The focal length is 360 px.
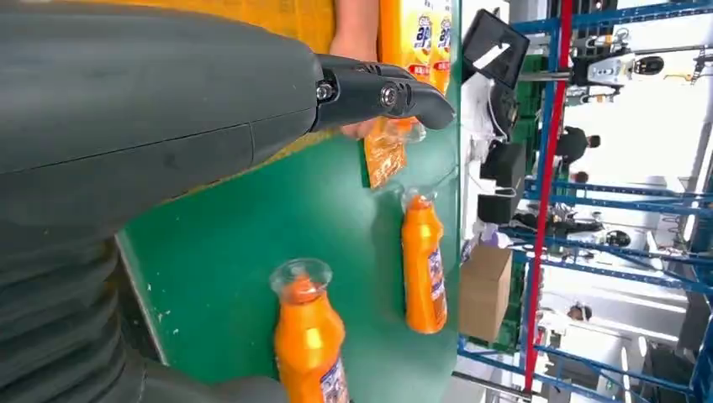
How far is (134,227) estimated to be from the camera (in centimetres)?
26.4

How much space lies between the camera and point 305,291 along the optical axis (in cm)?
37.5

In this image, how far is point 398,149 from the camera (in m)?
0.62

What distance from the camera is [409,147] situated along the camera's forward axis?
67.6 centimetres

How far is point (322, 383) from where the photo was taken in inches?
15.29
